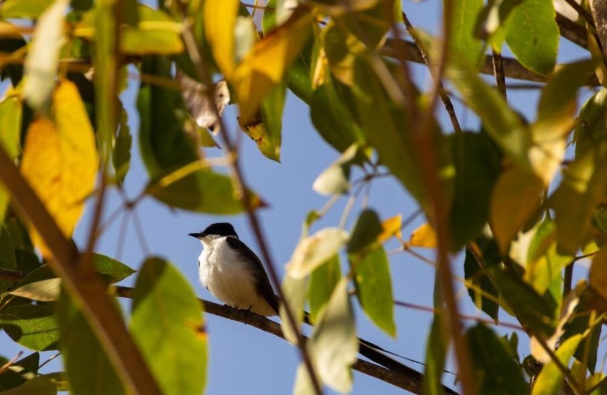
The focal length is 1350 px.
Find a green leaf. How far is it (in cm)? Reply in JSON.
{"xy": [388, 130], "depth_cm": 87.2}
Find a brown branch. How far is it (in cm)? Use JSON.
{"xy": [246, 193], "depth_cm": 81.0}
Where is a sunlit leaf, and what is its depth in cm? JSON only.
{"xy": [62, 160], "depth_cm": 89.9}
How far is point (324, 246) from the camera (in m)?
0.901
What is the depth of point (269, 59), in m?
0.868
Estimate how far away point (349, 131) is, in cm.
98.3
